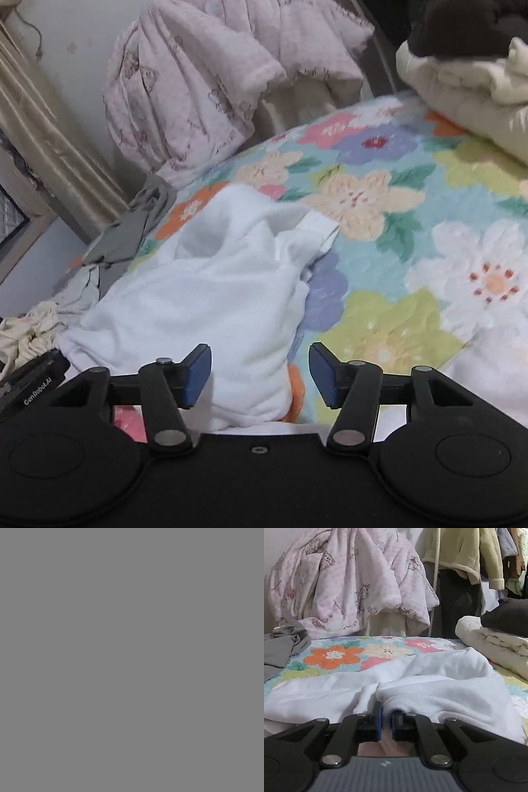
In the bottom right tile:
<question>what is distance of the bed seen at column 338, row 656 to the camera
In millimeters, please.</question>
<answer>526</answer>
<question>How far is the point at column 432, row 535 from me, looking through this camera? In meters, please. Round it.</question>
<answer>1.09</answer>
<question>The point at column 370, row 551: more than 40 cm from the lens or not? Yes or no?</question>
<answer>Yes</answer>
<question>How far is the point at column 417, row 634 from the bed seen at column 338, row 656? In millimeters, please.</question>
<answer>581</answer>
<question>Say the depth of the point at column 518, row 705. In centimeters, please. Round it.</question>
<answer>35</answer>
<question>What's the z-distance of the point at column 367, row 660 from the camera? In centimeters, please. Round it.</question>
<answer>51</answer>
